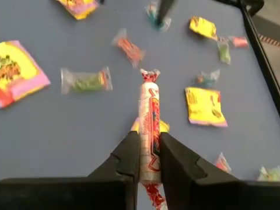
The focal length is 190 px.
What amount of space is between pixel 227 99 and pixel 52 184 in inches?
16.92

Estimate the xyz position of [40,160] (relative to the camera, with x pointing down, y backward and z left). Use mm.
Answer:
(69, -231, 124)

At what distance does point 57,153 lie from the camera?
0.241 meters

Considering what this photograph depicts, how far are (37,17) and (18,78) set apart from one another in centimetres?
12.1

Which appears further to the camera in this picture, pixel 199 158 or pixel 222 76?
pixel 222 76

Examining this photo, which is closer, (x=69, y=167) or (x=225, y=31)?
(x=69, y=167)

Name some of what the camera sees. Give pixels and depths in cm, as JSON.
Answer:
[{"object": "stick", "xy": [149, 122], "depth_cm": 10.5}]

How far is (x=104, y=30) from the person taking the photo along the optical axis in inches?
13.83

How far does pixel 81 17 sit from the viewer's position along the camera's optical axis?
1.103 ft

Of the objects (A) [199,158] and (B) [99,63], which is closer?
(A) [199,158]

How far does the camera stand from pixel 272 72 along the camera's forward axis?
1.649ft

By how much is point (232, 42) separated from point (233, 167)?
1.084 ft

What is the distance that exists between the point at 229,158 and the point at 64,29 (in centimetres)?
37.3

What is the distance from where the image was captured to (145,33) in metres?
0.391

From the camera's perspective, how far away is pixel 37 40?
0.953ft

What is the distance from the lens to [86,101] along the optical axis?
0.284 metres

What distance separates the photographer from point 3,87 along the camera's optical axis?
23.9 cm

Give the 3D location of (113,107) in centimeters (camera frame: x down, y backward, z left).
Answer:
(0.4, -29.8, 4.2)
